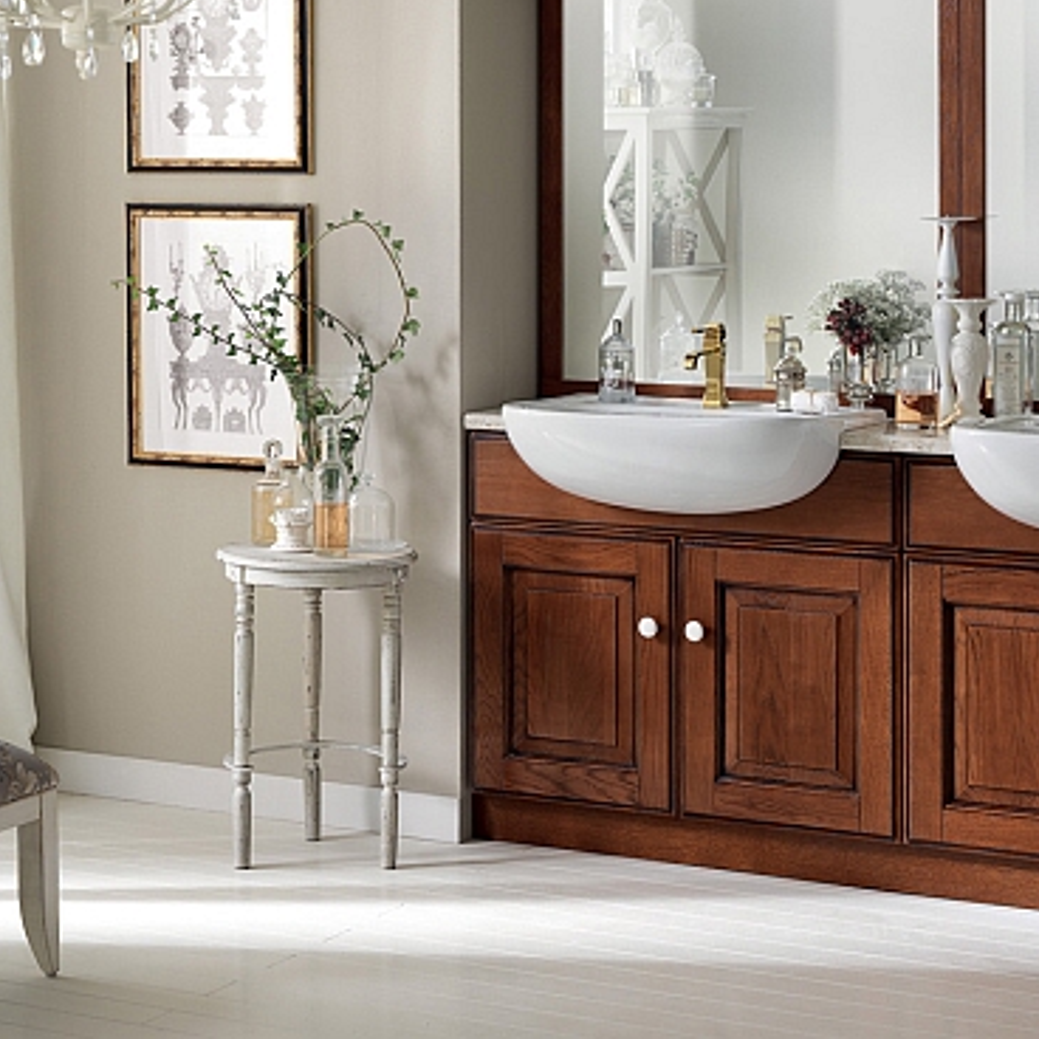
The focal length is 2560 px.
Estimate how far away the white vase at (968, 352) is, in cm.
508.2
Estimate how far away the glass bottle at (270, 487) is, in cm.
533.6
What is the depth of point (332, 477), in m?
5.277
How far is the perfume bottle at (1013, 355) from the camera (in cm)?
509.0
